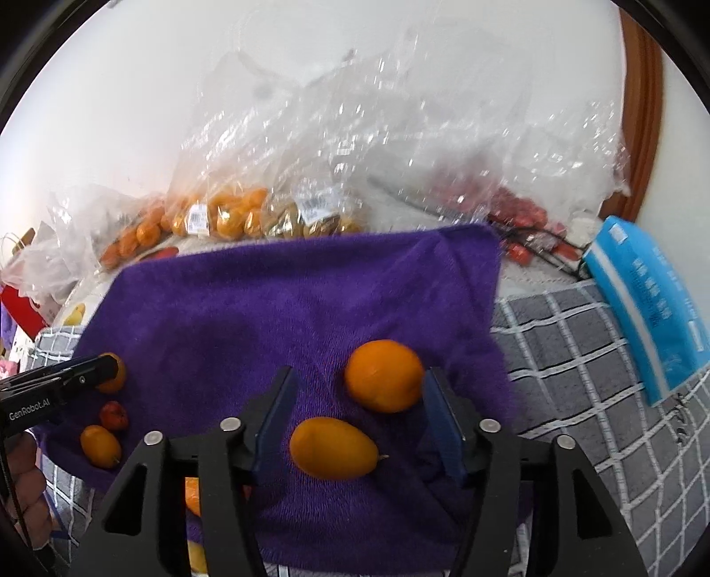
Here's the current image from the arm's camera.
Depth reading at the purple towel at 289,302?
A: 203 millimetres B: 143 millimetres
A: 203 millimetres

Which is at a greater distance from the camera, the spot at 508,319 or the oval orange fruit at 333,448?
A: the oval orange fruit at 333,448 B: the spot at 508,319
B: the spot at 508,319

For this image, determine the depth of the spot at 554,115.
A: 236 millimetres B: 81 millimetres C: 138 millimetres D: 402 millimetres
A: 236 millimetres

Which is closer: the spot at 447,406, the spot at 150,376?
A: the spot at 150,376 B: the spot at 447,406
B: the spot at 447,406

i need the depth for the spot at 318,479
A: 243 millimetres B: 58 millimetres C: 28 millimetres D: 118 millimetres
D: 118 millimetres

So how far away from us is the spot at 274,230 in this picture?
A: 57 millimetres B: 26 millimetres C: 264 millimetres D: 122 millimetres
C: 264 millimetres

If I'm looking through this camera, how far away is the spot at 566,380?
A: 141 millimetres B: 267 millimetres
A: 141 millimetres

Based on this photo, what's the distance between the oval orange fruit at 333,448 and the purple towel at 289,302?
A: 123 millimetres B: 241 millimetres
A: 123 millimetres

